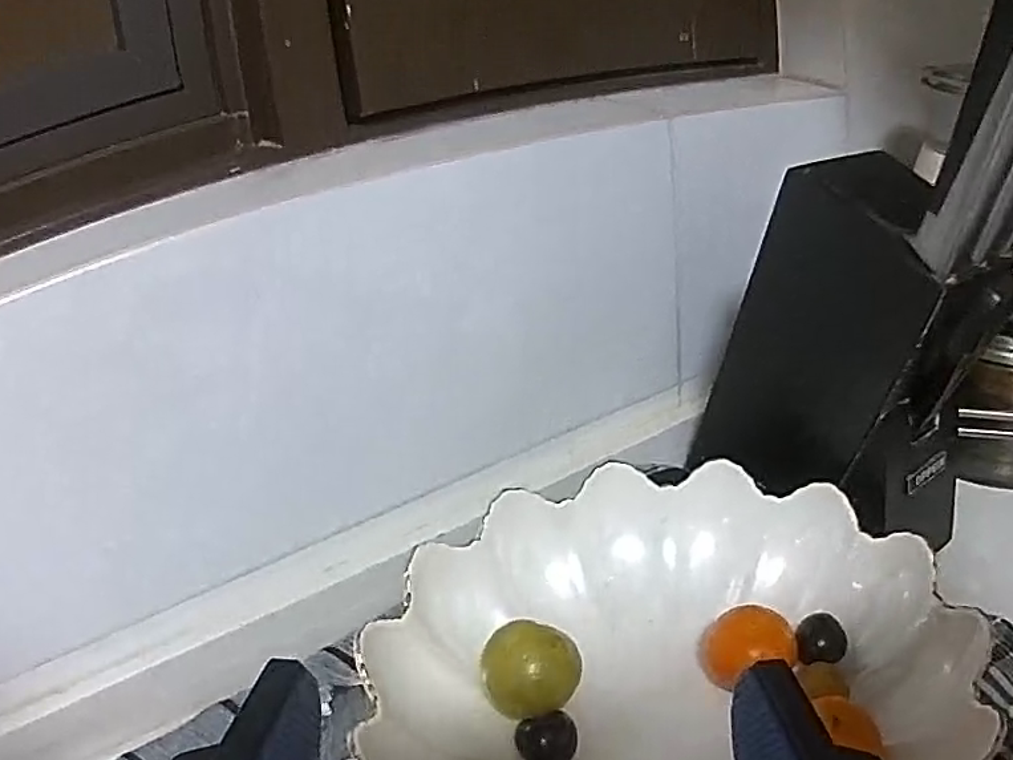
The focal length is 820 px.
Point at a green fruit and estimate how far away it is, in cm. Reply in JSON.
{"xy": [531, 662], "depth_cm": 36.9}
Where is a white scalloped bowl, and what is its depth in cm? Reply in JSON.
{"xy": [627, 566], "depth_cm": 44.8}
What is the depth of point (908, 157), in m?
0.578
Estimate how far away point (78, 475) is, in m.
0.347
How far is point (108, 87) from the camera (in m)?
0.400
